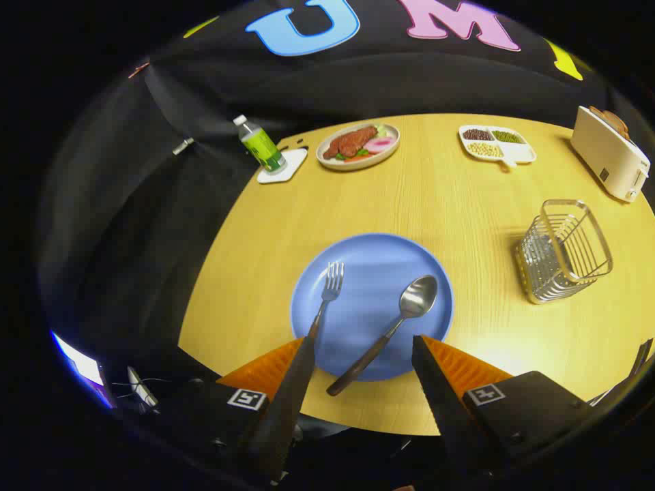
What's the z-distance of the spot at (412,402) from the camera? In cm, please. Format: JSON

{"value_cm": 18.5}

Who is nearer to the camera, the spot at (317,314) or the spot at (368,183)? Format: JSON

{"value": "spot at (317,314)"}

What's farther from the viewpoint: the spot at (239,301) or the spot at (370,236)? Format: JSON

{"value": "spot at (239,301)"}

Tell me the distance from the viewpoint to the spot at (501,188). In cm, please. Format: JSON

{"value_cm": 28.9}

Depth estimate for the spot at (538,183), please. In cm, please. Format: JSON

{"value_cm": 25.4}

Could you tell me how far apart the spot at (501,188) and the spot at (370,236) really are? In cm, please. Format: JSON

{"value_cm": 25.6}

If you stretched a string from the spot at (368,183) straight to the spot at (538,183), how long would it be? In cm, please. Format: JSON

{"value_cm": 34.3}

